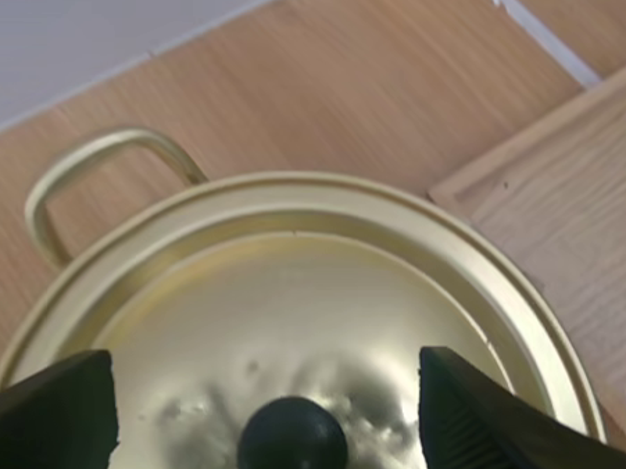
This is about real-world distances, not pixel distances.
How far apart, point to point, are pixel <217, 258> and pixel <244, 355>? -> About 1.3 inches
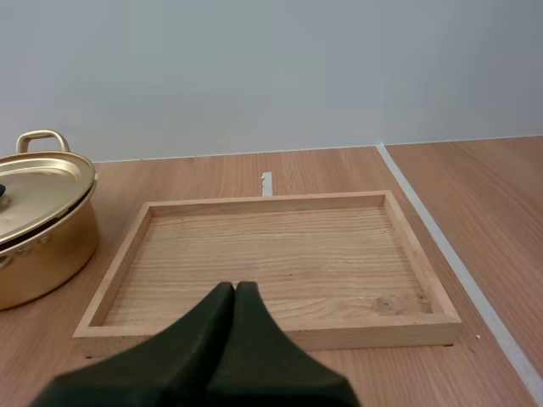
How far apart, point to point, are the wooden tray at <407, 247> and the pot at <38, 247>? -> About 11.8 inches
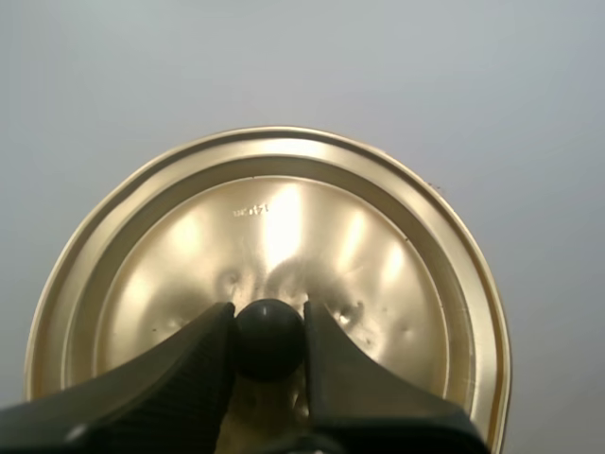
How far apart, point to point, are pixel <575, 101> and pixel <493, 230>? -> About 5.9 inches
